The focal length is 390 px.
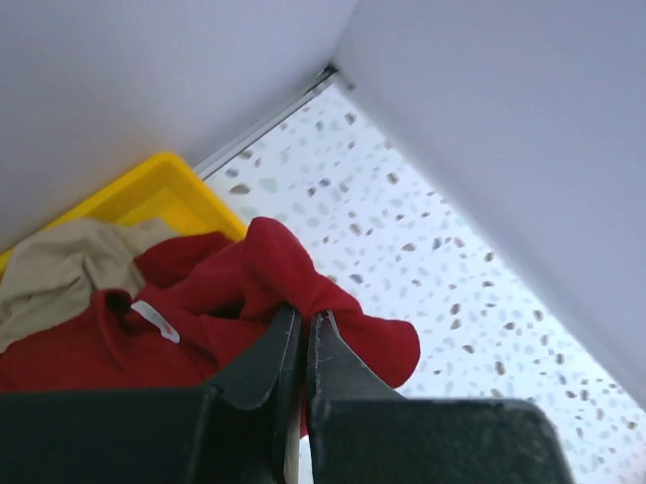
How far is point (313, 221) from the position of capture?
546mm

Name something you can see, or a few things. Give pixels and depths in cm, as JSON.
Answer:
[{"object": "beige t-shirt", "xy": [56, 267], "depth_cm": 35.9}]

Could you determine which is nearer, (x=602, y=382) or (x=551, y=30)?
(x=551, y=30)

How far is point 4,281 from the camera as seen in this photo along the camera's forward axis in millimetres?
342

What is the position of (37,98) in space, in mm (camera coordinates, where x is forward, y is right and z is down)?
(254, -191, -96)

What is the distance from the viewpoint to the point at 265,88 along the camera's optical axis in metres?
0.54

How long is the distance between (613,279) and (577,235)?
90mm

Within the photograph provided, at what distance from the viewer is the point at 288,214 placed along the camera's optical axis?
535mm

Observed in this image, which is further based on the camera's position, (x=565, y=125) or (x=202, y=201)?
(x=565, y=125)

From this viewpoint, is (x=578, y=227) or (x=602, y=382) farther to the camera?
(x=602, y=382)

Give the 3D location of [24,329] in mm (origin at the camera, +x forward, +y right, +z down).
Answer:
(351, -276, 76)

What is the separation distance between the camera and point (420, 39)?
524 mm

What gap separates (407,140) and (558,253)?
0.974ft

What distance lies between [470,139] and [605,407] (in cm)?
49.8

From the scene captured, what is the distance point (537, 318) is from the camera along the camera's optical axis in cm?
64.7

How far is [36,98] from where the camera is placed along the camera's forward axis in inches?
9.99

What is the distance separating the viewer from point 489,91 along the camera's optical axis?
510 mm

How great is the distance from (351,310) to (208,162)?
43.8 centimetres
